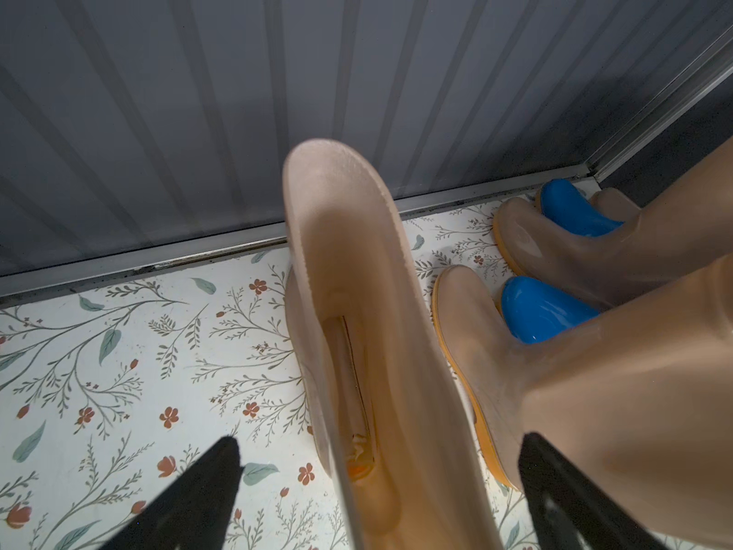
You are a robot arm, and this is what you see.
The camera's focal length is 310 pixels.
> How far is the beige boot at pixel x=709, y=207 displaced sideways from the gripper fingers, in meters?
Right 0.292 m.
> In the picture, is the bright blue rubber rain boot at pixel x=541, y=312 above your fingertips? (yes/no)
Yes.
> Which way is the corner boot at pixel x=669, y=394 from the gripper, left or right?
Right.
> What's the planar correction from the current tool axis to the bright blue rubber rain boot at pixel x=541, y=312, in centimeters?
Right 19.8 cm / down 11.9 cm.
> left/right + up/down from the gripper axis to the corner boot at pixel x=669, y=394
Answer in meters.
Right 0.168 m / down 0.049 m.
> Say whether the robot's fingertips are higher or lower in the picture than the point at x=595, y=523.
Higher.
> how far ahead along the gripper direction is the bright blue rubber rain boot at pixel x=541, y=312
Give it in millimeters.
About 251 mm.
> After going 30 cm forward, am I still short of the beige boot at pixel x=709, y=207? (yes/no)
No.
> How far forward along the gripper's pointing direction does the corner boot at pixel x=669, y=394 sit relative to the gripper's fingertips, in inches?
About 2.6 in.
